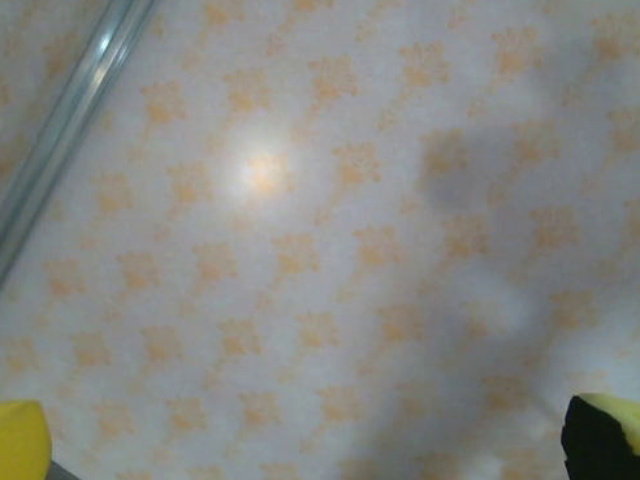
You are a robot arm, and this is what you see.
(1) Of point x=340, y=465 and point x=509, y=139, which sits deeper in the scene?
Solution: Point x=340, y=465
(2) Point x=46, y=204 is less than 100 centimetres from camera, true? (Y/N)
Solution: Y
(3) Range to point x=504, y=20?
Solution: About 50.9 centimetres
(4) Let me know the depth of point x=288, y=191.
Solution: About 56.4 centimetres
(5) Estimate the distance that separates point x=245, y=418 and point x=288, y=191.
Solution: About 28.0 centimetres
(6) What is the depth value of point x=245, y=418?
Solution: About 62.0 centimetres
